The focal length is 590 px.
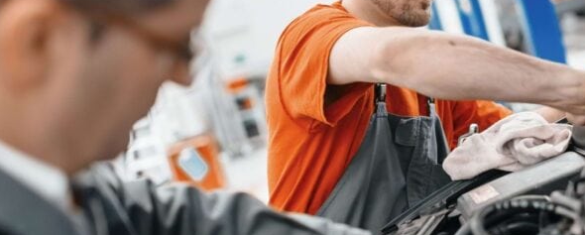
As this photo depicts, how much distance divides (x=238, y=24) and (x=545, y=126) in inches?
402

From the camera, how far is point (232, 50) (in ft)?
36.8

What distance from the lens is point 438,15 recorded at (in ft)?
19.7

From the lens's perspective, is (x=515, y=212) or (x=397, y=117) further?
(x=397, y=117)

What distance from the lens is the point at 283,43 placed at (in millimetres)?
1506

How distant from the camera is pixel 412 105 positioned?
1.62 metres

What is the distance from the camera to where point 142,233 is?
921 mm

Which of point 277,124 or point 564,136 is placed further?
point 277,124

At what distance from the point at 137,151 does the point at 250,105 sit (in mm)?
3208

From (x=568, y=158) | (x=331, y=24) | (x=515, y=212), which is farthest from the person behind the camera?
(x=331, y=24)

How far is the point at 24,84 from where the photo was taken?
1.85ft

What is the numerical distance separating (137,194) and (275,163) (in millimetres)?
691

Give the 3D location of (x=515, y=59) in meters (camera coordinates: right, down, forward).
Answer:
(0.43, -0.11, 1.09)

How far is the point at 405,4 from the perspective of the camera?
1688mm

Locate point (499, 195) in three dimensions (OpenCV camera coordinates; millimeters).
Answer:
(375, 143, 1048)

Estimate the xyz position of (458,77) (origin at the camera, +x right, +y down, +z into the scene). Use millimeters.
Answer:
(309, -73, 1074)

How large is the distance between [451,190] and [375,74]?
1.00ft

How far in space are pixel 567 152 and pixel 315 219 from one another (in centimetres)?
57

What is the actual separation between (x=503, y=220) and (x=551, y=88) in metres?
0.30

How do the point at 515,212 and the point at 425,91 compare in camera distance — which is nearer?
the point at 515,212

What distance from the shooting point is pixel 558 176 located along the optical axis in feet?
3.39

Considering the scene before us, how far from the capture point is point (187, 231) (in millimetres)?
948

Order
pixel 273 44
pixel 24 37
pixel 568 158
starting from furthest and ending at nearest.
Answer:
pixel 273 44
pixel 568 158
pixel 24 37
